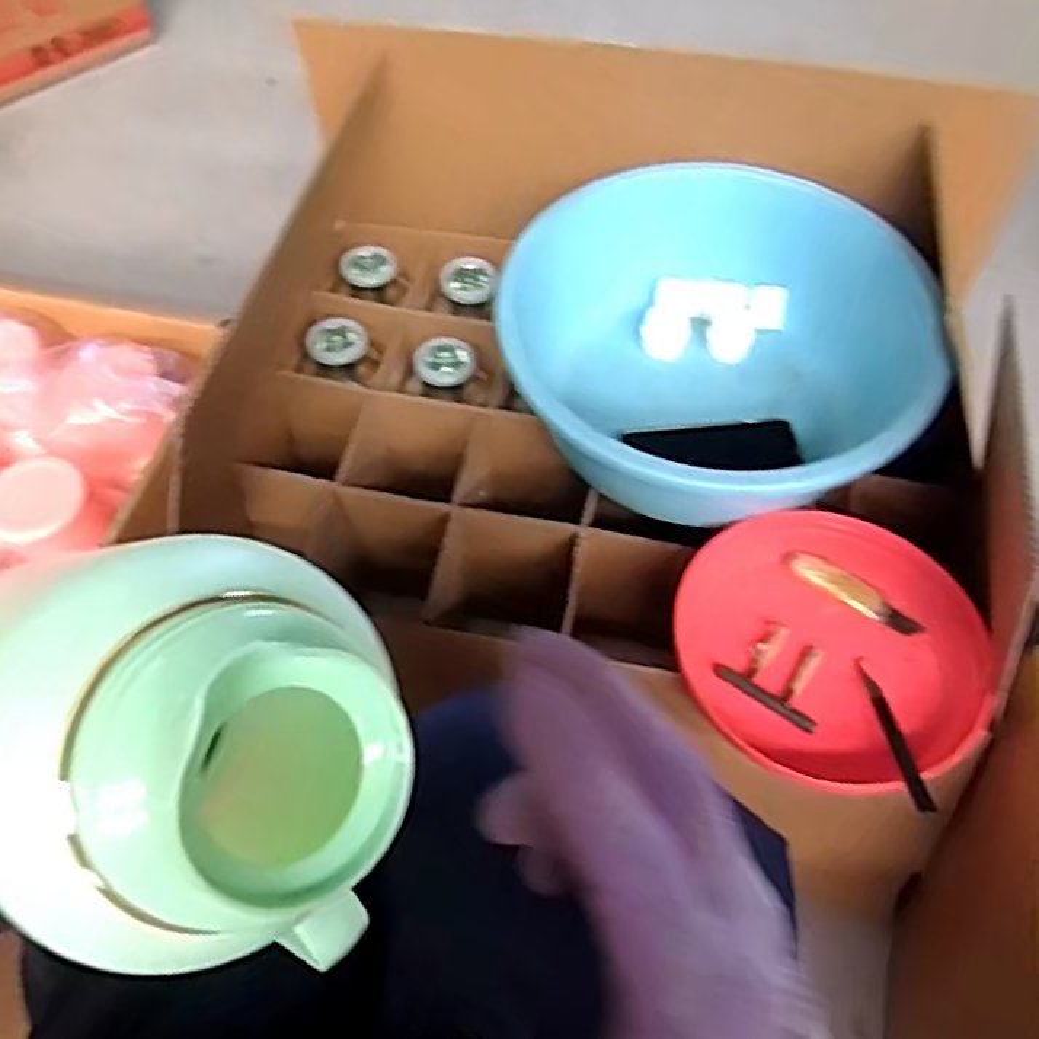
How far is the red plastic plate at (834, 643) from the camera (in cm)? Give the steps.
Edge pixels: (676, 592), (990, 705)
True span: about 26.3 cm
Span in the image = sqrt((990 - 676)^2 + (705 - 592)^2) = 334 px
Focal length: about 900 px
Distance = focal length * true span / span in the image = 900 * 26.3 / 334 = 70.9 cm
